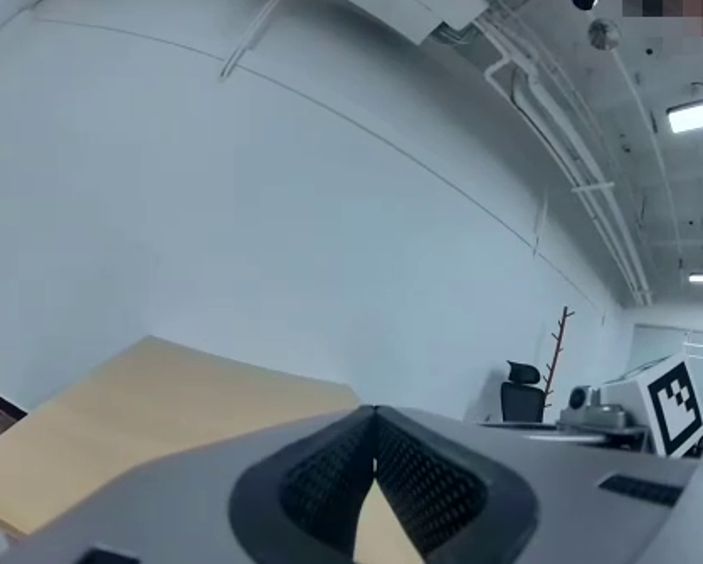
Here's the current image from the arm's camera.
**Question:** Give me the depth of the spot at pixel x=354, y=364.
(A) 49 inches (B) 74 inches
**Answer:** (A) 49 inches

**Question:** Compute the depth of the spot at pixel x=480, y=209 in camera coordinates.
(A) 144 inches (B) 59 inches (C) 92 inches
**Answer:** (B) 59 inches

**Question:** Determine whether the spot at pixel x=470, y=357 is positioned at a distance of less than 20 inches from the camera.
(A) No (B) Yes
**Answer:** (A) No

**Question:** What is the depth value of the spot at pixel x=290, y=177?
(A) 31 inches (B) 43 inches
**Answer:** (B) 43 inches

